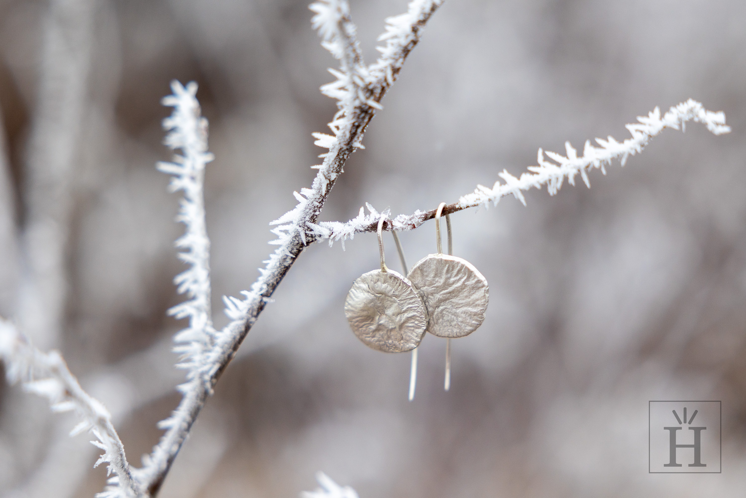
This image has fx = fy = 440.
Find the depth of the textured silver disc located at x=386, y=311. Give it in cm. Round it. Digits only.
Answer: 8
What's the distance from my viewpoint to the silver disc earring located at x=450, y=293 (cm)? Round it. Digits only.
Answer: 8
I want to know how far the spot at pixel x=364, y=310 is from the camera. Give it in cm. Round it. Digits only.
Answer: 8
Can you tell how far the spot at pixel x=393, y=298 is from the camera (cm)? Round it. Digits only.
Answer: 8
